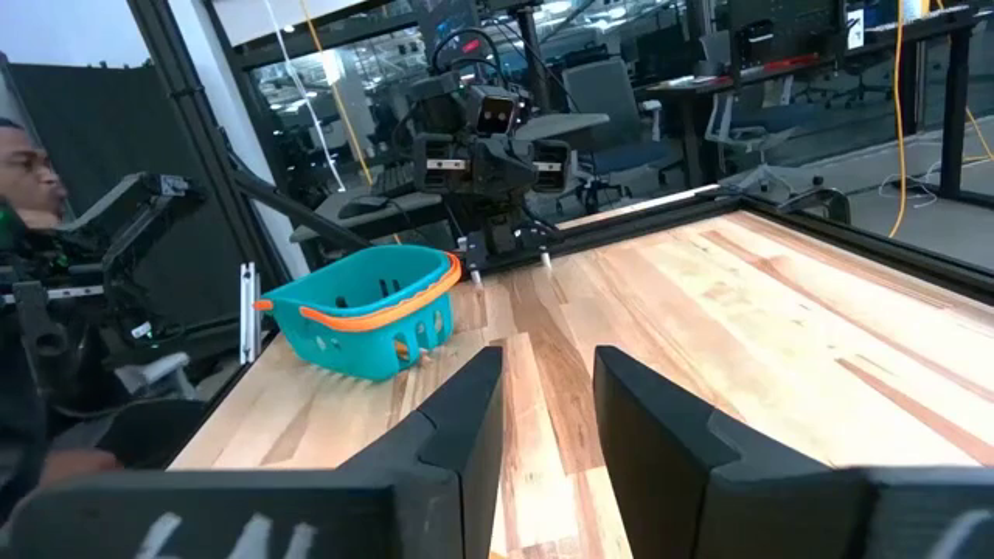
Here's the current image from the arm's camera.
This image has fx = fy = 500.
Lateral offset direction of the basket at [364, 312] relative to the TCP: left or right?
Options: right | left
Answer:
left
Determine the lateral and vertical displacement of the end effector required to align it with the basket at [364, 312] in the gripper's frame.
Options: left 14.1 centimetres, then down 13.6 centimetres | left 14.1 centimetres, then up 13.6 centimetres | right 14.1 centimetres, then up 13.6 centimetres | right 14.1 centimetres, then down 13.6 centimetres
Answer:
left 14.1 centimetres, then down 13.6 centimetres
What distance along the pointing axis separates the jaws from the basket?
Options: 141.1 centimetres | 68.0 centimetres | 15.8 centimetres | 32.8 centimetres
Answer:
32.8 centimetres
